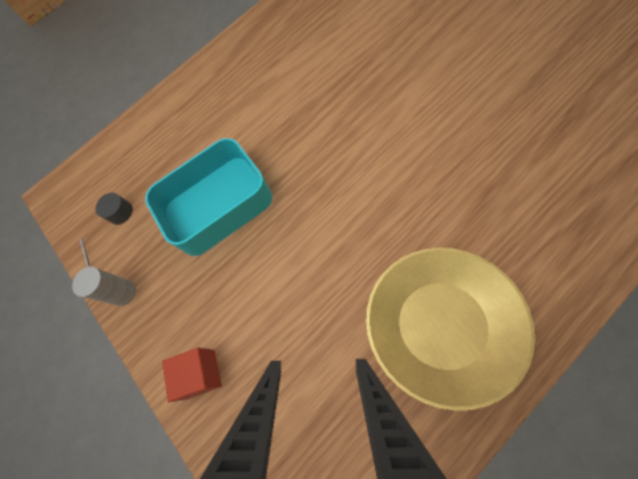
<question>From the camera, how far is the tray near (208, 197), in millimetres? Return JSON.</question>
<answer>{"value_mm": 457}</answer>
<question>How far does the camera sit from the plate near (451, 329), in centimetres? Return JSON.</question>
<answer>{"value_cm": 35.3}</answer>
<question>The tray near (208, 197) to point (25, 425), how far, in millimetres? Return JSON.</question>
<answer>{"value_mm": 1104}</answer>
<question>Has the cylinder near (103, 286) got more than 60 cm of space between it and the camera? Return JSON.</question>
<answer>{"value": false}</answer>
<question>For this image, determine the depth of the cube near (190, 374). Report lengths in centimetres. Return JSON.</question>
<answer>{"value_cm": 33.9}</answer>
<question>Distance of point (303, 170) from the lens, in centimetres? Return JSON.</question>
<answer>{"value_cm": 45.3}</answer>
